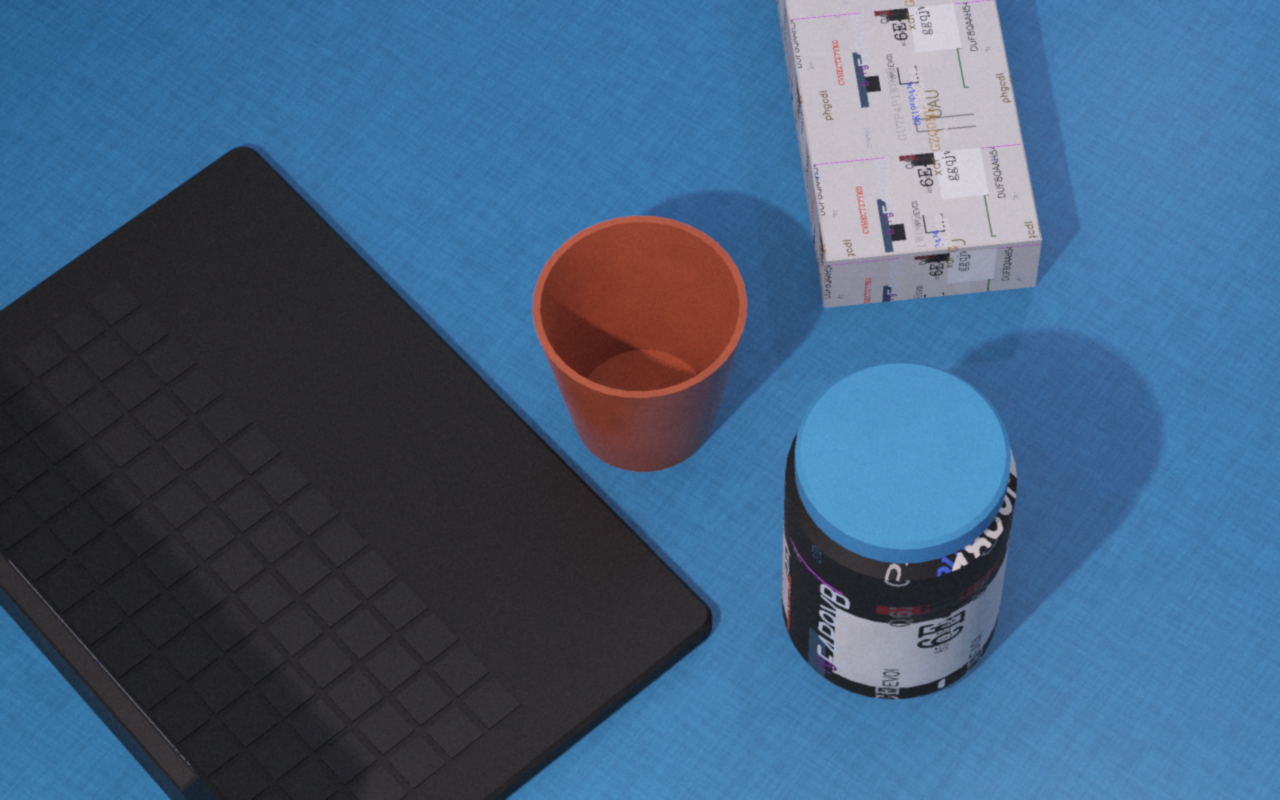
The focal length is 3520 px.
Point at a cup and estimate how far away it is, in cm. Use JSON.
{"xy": [641, 336], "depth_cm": 146.0}
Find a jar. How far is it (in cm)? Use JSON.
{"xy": [896, 529], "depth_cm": 128.2}
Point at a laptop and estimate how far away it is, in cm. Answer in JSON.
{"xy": [303, 521], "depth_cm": 141.9}
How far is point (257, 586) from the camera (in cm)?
140.4
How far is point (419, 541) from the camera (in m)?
1.414
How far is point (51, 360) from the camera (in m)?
1.460
